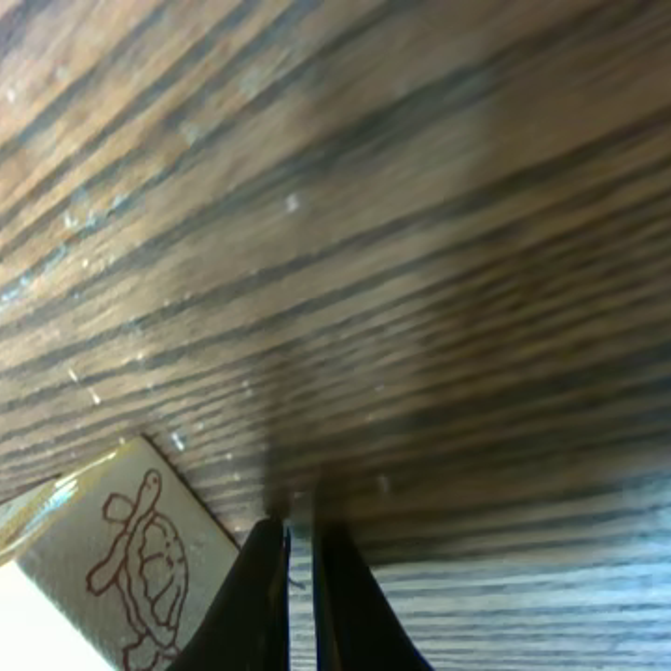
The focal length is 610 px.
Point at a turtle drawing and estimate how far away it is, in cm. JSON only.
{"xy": [140, 569], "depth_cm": 9.3}
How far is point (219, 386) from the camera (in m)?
0.091
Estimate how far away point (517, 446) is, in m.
0.075
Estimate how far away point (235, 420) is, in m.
0.093
